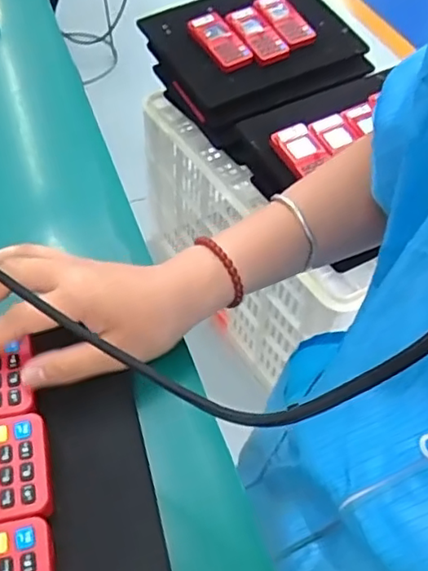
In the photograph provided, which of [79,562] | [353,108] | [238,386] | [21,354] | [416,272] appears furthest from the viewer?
[238,386]

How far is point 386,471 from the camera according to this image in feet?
0.860

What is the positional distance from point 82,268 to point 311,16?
2.802ft

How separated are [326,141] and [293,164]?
2.68 inches

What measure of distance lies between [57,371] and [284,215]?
18.6 centimetres

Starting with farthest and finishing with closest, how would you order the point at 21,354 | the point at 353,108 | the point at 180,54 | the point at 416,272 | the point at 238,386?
the point at 238,386, the point at 180,54, the point at 353,108, the point at 21,354, the point at 416,272

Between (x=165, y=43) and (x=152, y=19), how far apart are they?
0.148 ft

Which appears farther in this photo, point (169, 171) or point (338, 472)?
point (169, 171)

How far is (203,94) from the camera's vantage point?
0.985 m

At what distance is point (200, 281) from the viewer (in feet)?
1.282

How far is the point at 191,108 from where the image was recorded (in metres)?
1.060

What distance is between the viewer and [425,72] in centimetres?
29.4

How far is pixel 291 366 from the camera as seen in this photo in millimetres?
469

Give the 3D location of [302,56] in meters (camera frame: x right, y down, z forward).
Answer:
(0.149, -0.389, 1.027)

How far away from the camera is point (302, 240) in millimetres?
415

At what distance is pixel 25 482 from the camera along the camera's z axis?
32.0 cm

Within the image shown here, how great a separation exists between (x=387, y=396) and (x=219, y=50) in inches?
32.92

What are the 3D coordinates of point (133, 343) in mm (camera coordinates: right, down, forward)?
(-50, 36, 368)

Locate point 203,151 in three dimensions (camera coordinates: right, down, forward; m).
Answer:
(-0.019, -0.240, 1.072)

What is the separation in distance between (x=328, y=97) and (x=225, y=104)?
6.49 inches

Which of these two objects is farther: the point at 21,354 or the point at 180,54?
the point at 180,54

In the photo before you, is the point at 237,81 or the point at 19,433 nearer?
the point at 19,433

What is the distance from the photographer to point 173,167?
126.3 centimetres
